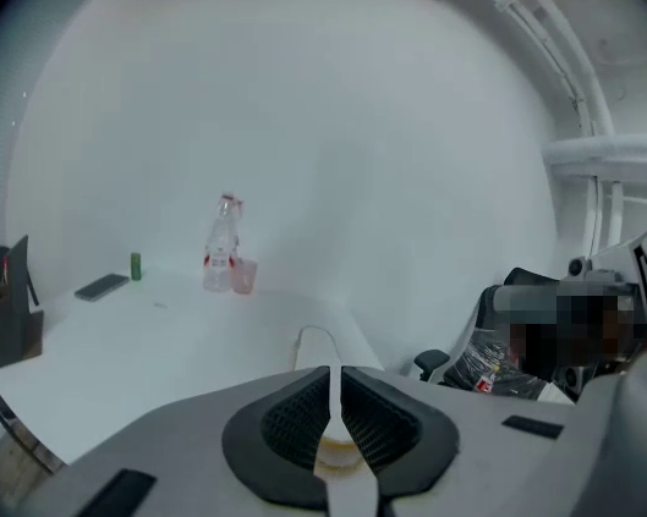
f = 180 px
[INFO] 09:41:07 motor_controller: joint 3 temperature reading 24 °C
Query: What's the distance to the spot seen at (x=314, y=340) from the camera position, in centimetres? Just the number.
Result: 36.5
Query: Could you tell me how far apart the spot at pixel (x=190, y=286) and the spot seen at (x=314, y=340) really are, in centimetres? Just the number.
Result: 43.4
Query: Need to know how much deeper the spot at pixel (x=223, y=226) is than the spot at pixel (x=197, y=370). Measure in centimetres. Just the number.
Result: 29.3
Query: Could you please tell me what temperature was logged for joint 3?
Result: The logged temperature for joint 3 was 24 °C.
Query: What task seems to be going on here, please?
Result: A gripper seems to be held over or near a white table, but the exact task isn't clear.
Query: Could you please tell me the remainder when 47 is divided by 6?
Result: 5
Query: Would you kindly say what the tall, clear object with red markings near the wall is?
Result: A plastic bottle
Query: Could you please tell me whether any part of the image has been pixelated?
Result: Yes, a patch on the right side of the image is pixelated.
